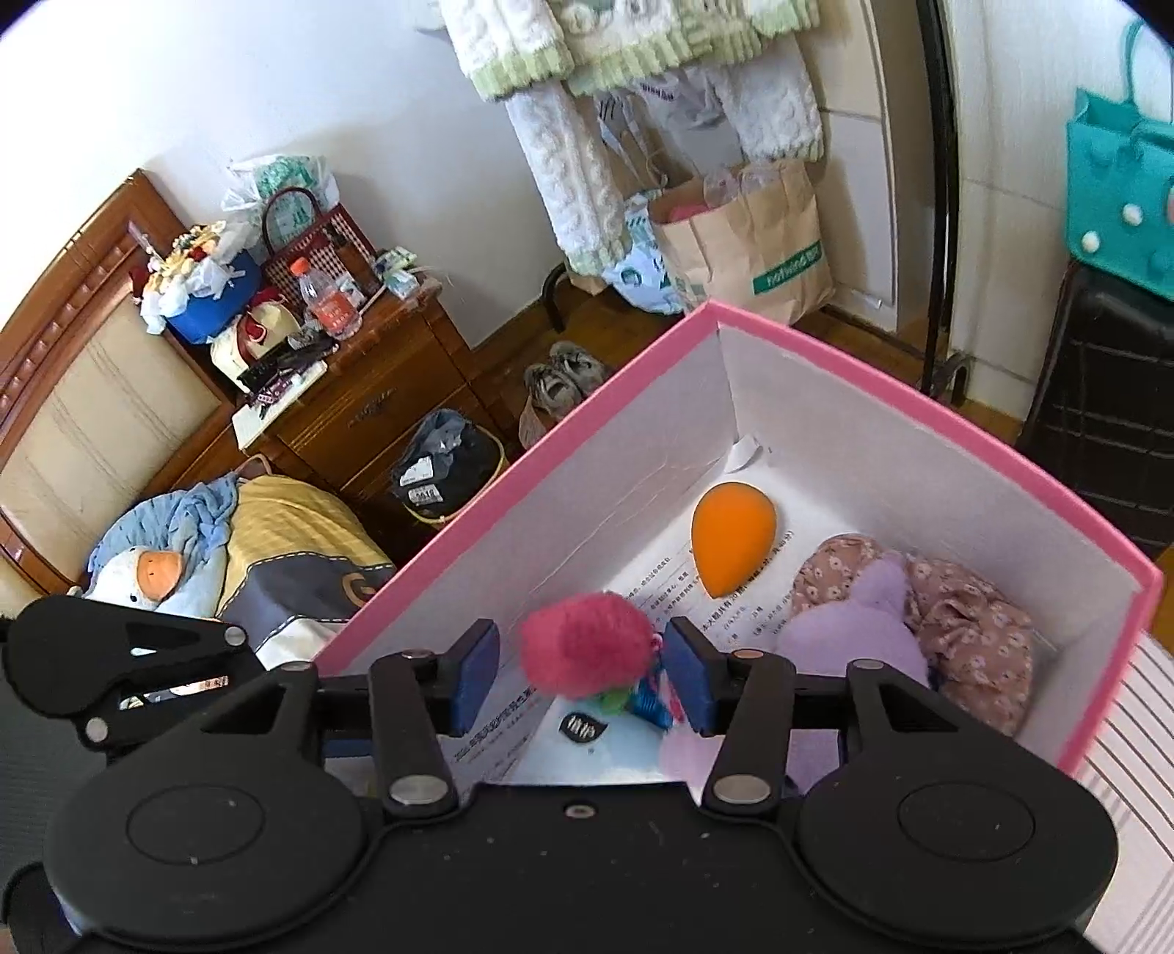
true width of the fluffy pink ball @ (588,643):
3.9 centimeters
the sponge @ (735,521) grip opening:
3.9 centimeters
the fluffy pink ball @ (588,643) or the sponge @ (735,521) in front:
the fluffy pink ball
